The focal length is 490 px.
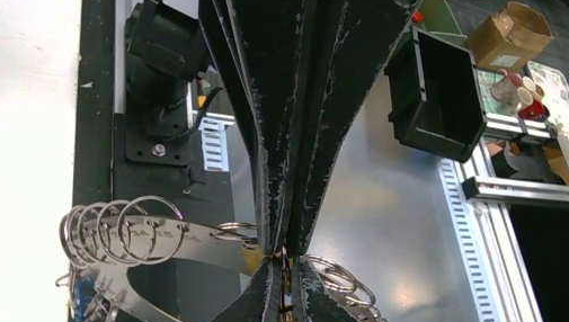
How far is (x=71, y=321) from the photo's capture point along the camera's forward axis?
1.394 ft

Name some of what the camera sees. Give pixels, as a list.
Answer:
- keyring [124, 230]

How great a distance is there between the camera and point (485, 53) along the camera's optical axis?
2.373 m

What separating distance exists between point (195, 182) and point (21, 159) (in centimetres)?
17.1

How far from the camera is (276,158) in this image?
11.7 centimetres

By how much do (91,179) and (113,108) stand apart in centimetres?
9.2

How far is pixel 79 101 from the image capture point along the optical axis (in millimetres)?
536

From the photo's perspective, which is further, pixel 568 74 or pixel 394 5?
pixel 568 74

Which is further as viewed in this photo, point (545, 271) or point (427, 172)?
point (545, 271)

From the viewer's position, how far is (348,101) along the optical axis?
11.1cm

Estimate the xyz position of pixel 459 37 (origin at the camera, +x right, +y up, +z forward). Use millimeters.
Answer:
(277, 194, 787)

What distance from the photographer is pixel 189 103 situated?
58.7 cm

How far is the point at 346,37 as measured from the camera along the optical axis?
10.2 cm

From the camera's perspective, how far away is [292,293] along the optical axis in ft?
0.374

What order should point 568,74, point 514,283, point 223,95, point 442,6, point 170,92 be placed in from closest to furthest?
point 170,92 → point 223,95 → point 514,283 → point 442,6 → point 568,74

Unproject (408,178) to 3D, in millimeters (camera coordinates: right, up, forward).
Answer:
(177, -25, 697)

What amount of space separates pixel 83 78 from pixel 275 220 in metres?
0.487

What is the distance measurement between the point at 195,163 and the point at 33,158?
16.2 centimetres
